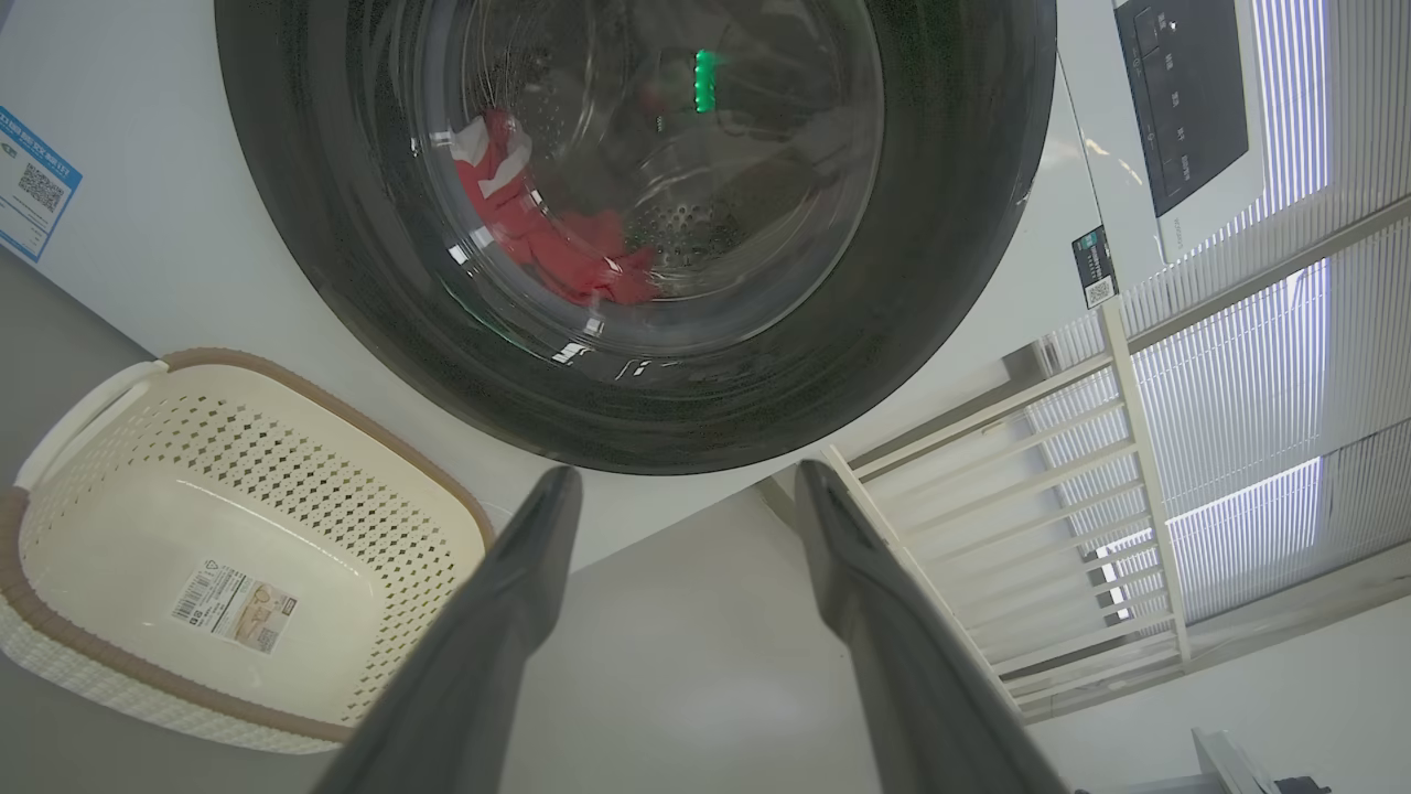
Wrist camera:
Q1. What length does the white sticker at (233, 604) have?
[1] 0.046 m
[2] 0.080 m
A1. 2

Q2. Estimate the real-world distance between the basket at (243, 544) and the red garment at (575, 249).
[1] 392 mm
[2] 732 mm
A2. 1

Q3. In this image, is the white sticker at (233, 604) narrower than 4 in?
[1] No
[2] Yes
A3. 2

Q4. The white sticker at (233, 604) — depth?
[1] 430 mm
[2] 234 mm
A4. 1

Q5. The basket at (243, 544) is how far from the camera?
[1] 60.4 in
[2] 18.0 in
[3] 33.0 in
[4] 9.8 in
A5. 2

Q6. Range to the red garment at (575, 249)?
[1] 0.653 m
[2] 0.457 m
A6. 2

